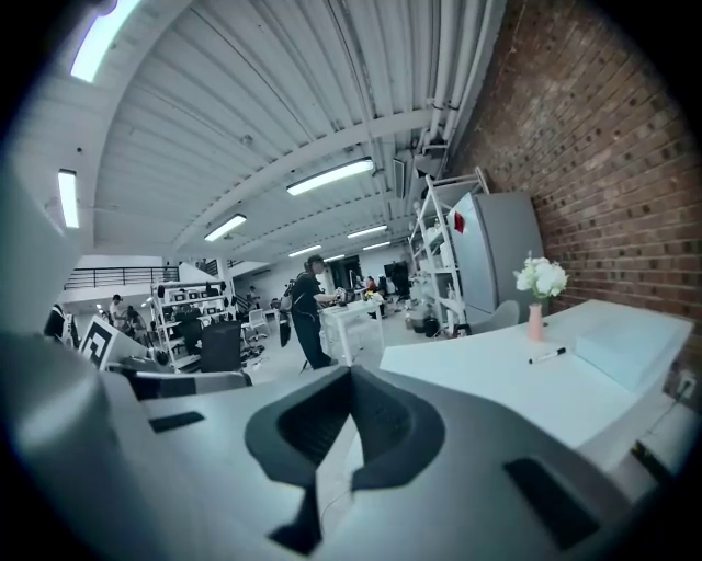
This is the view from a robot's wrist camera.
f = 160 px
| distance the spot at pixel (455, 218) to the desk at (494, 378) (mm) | 1220 |
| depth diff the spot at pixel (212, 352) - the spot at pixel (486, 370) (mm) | 653 |
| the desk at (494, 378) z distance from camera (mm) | 345 |
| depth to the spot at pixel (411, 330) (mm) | 2890 |
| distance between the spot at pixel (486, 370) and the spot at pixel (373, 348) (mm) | 2215 |
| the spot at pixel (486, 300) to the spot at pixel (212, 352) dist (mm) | 2127 |
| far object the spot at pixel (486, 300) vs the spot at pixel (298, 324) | spot at pixel (298, 324) |
